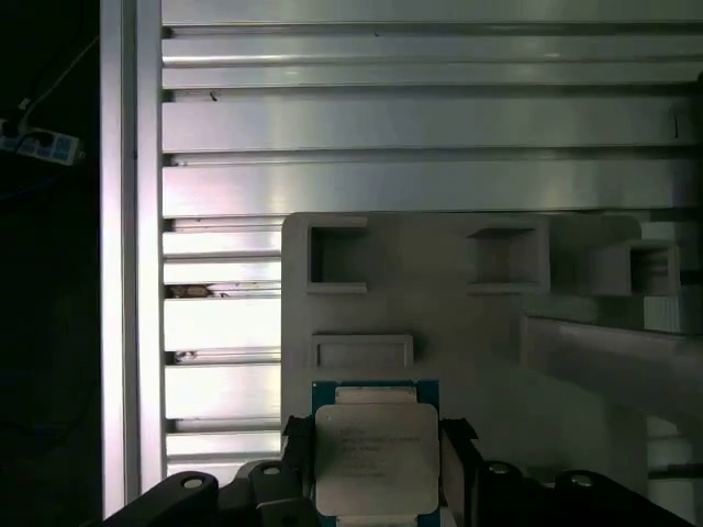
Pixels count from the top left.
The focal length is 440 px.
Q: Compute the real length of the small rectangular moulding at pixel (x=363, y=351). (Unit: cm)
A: 5.5 cm
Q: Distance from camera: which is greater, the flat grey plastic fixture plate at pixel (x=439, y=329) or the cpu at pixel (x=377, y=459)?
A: the flat grey plastic fixture plate
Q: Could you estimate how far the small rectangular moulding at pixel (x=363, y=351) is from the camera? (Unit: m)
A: 0.243 m
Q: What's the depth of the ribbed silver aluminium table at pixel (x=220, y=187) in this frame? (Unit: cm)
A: 26.2 cm
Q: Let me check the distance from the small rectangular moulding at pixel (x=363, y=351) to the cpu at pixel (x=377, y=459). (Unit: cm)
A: 10.2 cm
